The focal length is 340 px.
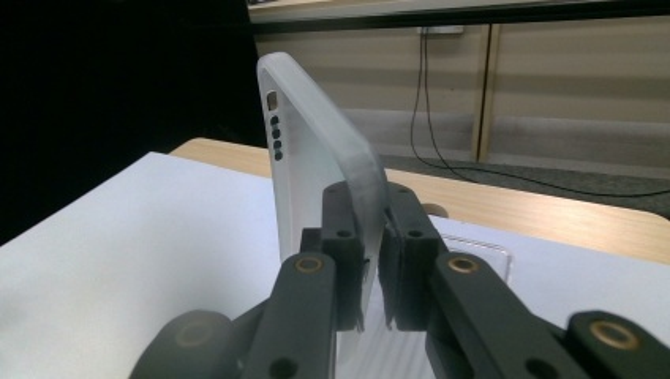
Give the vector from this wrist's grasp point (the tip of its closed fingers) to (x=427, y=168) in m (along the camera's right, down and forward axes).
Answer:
(0.441, -0.107, 1.551)

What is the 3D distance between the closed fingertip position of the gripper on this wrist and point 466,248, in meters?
0.196

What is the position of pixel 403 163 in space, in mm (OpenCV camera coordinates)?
(347, -127, 1722)

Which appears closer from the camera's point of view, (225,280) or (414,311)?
(414,311)

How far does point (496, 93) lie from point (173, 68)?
1.207 m

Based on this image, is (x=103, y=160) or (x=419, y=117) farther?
(x=419, y=117)

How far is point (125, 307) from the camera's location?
0.375 metres

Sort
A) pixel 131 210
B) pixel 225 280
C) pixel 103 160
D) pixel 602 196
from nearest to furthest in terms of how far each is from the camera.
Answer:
1. pixel 225 280
2. pixel 131 210
3. pixel 103 160
4. pixel 602 196

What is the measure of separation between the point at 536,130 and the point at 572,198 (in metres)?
0.337

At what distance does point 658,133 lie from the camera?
1.384m

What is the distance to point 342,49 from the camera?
1507 mm

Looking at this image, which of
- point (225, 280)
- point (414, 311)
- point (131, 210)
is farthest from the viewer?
point (131, 210)

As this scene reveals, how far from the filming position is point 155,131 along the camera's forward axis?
1.123 m

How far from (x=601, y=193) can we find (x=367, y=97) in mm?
1052

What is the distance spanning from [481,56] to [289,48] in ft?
2.784

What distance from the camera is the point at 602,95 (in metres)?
1.212

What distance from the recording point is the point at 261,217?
0.457 m

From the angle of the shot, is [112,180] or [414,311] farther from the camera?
[112,180]

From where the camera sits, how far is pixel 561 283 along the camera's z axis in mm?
311

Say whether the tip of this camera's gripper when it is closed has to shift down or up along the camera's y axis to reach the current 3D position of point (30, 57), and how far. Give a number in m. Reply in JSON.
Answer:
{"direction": "up", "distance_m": 0.318}

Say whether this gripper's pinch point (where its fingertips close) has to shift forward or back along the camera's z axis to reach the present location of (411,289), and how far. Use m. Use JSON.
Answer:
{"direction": "back", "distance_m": 0.036}

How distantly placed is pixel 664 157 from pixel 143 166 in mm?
1885

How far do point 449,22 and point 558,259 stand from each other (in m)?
0.793

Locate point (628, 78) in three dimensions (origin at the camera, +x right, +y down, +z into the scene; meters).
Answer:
(0.992, -0.374, 1.152)

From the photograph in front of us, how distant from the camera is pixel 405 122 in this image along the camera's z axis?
1.617m

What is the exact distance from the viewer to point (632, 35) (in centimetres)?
107.7

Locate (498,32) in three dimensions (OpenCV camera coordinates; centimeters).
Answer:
(58.8, -56.1, 122.2)
